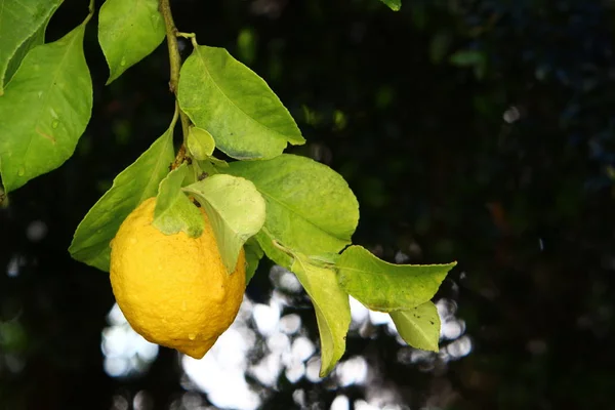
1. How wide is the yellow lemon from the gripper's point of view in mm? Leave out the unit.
69
